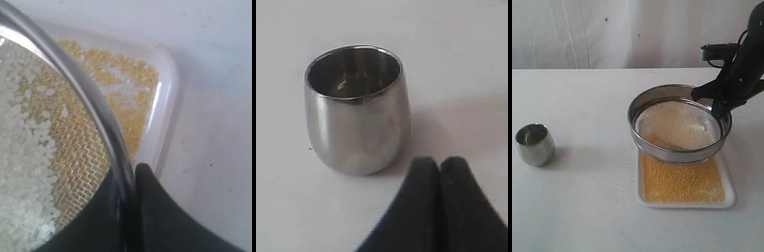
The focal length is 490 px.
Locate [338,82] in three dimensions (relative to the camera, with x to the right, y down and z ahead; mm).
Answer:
(-33, -32, 373)

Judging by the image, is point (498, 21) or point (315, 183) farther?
point (498, 21)

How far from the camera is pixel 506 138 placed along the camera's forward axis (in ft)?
1.250

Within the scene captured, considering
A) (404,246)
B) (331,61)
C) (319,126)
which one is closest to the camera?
(404,246)

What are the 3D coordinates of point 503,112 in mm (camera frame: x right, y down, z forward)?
(101, -11, 408)

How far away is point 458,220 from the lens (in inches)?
3.51

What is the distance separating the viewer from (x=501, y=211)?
1.066 feet

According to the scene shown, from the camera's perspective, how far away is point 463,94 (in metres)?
0.433

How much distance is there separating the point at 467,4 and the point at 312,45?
19.3cm

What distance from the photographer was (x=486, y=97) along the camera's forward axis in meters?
0.426

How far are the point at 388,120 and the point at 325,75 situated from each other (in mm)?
64

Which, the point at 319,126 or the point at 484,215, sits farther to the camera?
the point at 319,126

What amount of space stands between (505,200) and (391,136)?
0.285 feet

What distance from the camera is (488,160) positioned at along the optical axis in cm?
36.3

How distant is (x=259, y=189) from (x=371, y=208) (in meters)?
0.080

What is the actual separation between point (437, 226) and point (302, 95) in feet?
1.209

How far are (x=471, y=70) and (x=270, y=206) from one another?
0.219 meters

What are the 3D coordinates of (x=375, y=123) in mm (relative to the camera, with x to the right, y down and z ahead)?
(-4, -2, 328)

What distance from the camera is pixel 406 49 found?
501mm

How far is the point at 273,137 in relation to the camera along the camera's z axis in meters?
0.404

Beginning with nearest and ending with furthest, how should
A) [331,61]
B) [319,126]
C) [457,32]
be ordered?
[319,126] → [331,61] → [457,32]

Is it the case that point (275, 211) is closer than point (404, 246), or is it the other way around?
point (404, 246)

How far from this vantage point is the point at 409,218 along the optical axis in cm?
9.0
